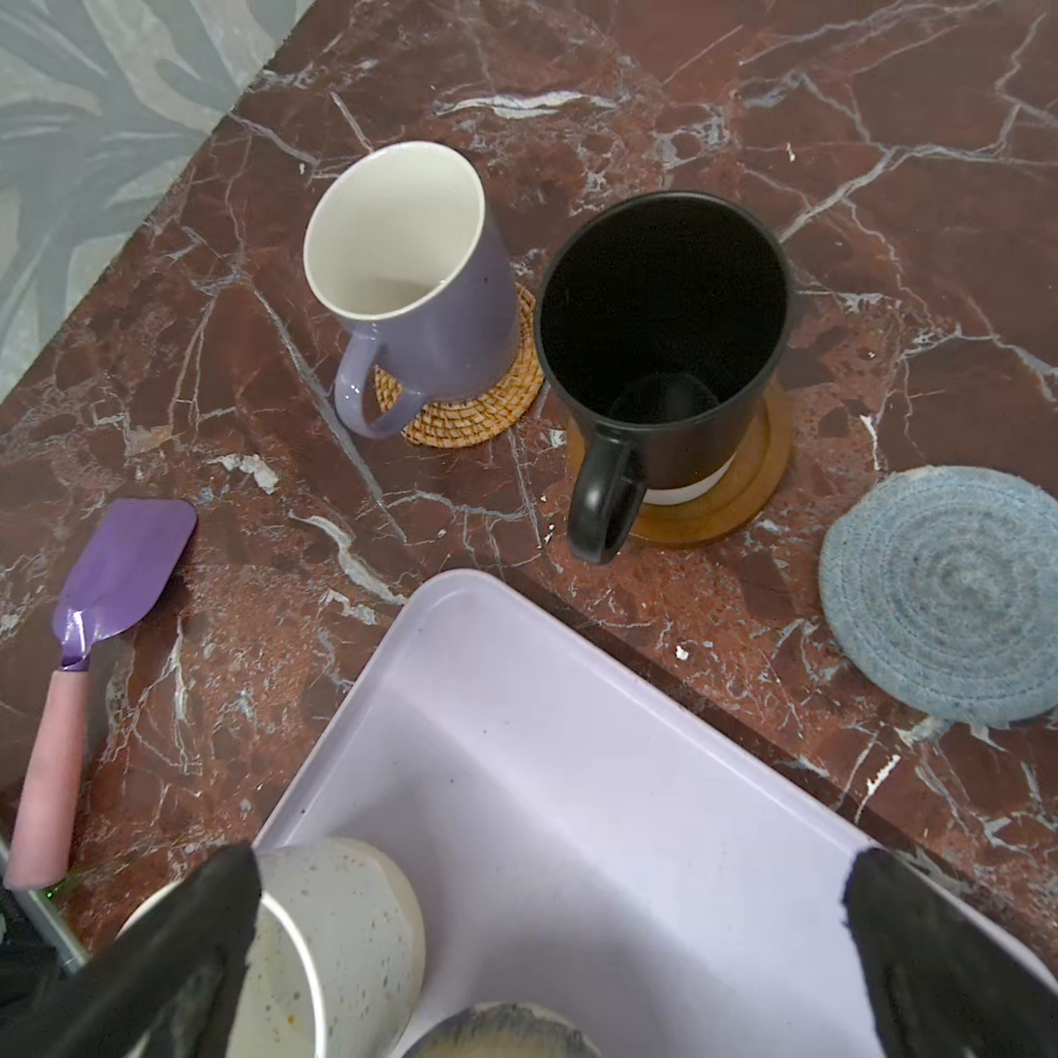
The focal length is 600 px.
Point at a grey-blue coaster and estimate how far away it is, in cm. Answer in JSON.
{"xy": [962, 570], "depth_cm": 25.7}
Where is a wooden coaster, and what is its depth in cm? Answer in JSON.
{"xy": [703, 519], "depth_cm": 28.4}
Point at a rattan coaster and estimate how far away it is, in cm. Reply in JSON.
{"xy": [456, 424], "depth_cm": 33.5}
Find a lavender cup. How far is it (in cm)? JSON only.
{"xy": [409, 270], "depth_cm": 33.4}
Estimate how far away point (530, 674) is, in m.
0.290
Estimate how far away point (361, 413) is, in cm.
27.2
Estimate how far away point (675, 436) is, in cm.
19.9
